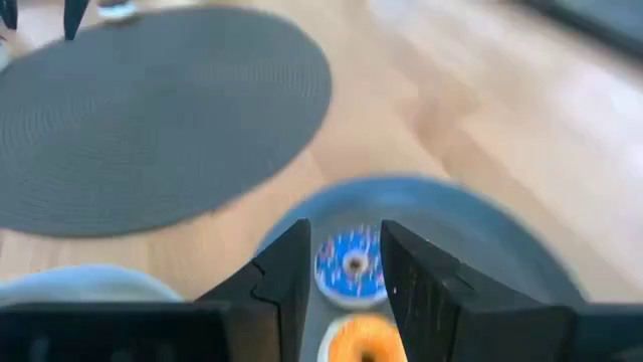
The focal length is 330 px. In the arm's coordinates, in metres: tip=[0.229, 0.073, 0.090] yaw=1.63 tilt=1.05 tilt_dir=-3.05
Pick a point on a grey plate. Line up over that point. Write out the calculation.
Grey plate: at (454, 219)
Going straight down, the gripper lands at: (351, 316)
Gap right in the picture ≈ 0.078 m
Gap up in the picture ≈ 0.071 m
Picture right, in the arm's axes = (cos(yaw), sin(yaw)) = (cos(1.63), sin(1.63)) = (-0.059, 0.998)
Picture up, in the arm's axes = (-sin(yaw), cos(yaw)) = (-0.998, -0.059)
Move = gap right · picture right + gap up · picture up = 0.078 · (-0.059, 0.998) + 0.071 · (-0.998, -0.059) = (-0.075, 0.074) m
Goal = tip + move = (0.229, 0.073) + (-0.075, 0.074) = (0.154, 0.147) m
Distance to move = √((-0.075)² + 0.074²) = 0.105 m
Lined up before the move (within 0.02 m)? 0.105 ≥ 0.02, so no
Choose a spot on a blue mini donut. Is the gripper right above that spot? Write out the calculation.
Blue mini donut: at (349, 277)
Going straight down, the gripper lands at: (351, 316)
Gap right in the picture ≈ 0.000 m
Gap up in the picture ≈ 0.024 m
Picture right, in the arm's axes = (cos(yaw), sin(yaw)) = (cos(1.63), sin(1.63)) = (-0.059, 0.998)
Picture up, in the arm's axes = (-sin(yaw), cos(yaw)) = (-0.998, -0.059)
Move = gap right · picture right + gap up · picture up = 0.000 · (-0.059, 0.998) + 0.024 · (-0.998, -0.059) = (-0.024, -0.001) m
Goal = tip + move = (0.229, 0.073) + (-0.024, -0.001) = (0.205, 0.072) m
Distance to move = √((-0.024)² + (-0.001)²) = 0.024 m
Lined up (within 0.02 m)? 0.024 ≥ 0.02, so no
